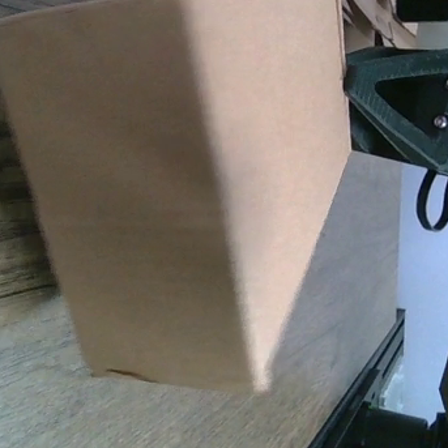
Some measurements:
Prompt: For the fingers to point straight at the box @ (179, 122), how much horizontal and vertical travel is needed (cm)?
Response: left: 0.6 centimetres, up: 3.8 centimetres

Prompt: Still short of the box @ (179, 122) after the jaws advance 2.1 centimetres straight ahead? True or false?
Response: true

